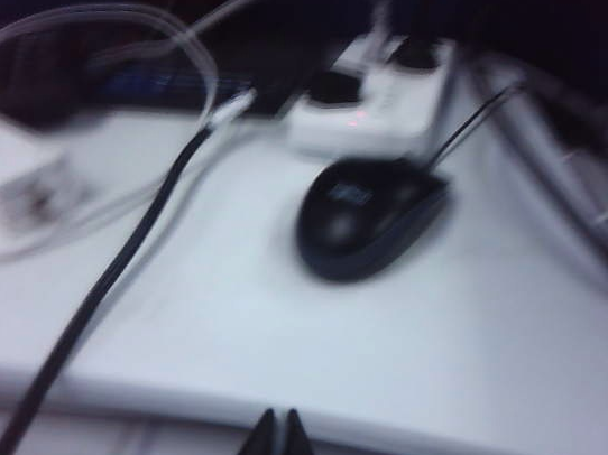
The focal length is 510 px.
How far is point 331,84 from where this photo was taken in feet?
1.15

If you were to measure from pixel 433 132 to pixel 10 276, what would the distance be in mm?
272

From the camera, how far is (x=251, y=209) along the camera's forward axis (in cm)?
30.4

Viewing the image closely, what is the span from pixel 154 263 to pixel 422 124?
19.2 centimetres

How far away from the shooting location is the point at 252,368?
0.694 ft

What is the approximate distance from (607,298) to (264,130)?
0.26 meters

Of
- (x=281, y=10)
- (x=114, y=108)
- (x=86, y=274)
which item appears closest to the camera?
(x=86, y=274)

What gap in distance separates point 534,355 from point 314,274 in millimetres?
106

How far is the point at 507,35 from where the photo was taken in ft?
1.75

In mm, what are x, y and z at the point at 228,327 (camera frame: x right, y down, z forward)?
(-33, 45, 229)

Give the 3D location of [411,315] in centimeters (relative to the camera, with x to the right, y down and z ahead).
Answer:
(4.9, 4.1, 23.4)

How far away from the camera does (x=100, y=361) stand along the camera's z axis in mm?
216

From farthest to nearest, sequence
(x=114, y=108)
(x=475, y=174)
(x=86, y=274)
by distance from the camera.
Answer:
1. (x=114, y=108)
2. (x=475, y=174)
3. (x=86, y=274)

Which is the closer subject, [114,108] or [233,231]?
[233,231]

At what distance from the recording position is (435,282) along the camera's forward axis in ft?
0.82

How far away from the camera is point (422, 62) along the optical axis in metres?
0.41

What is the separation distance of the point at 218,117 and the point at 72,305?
17.1cm

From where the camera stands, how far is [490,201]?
1.015 feet

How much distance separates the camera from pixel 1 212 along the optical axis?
0.868 feet

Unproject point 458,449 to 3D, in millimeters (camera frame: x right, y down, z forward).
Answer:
(57, 82, 187)

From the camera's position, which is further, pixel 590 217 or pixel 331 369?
pixel 590 217

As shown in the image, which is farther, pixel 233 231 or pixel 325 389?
pixel 233 231

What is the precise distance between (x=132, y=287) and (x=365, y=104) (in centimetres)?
19.9
